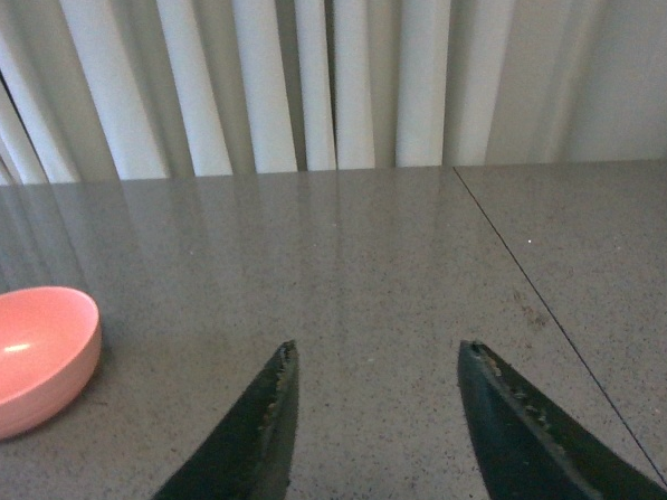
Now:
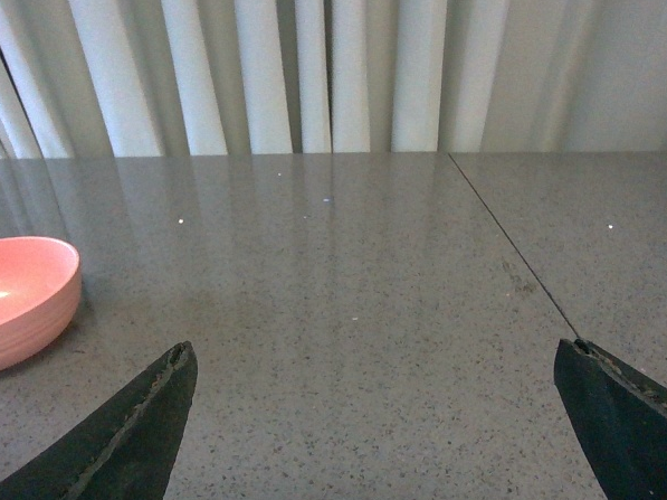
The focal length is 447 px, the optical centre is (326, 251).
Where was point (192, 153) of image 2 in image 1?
[197, 174]
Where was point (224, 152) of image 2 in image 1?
[229, 172]
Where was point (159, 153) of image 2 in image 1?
[164, 175]
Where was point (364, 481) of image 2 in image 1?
out of view
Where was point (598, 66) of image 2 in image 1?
[602, 76]
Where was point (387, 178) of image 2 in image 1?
[393, 197]
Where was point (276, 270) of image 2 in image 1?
[290, 306]
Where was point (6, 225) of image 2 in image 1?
[18, 260]
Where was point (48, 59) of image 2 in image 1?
[51, 86]
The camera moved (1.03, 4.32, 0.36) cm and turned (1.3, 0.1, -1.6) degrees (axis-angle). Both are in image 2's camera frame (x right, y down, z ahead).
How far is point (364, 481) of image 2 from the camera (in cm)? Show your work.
In image 1: out of view, so can't triangulate
Depth by eye ~ 23.6 cm
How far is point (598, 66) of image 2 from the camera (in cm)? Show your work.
In image 1: (602, 76)
Lens distortion: small
Corrected for the turn = (602, 76) rotated by (-1.3, -0.1, 1.6) degrees = (603, 95)
Shift in y = 95 - 66 = 29 px
Pixels from centre = 95 - 251 = -156 px
Depth = (focal length * move down - pixels from centre * move ahead) / shift = (447 * 4.32 - (-156) * 0.36) / 29 = (1931.04 - (-56.16)) / 29 = 1987.2 / 29 = 68.5 cm
